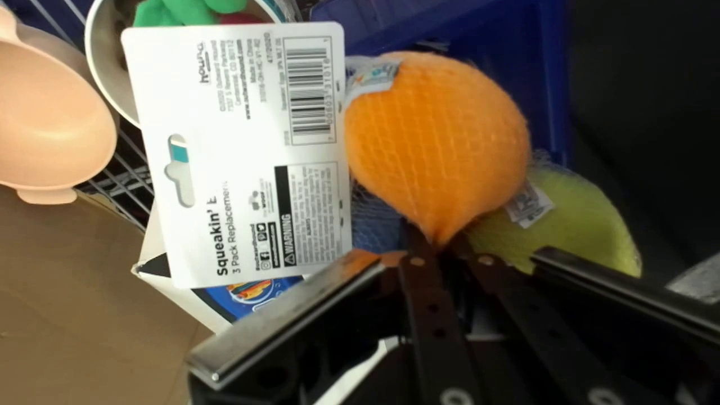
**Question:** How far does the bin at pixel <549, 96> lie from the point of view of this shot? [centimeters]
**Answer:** ~21.3 centimetres

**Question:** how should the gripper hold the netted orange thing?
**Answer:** pinch the gathered netting gently

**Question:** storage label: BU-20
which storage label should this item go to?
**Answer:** it should go to BU-20.

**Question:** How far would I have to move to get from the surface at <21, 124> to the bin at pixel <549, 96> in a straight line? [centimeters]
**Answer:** ~37.2 centimetres

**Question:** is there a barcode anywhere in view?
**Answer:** yes, there is

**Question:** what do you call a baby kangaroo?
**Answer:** a joey

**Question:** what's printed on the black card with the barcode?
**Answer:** the card is white, not black

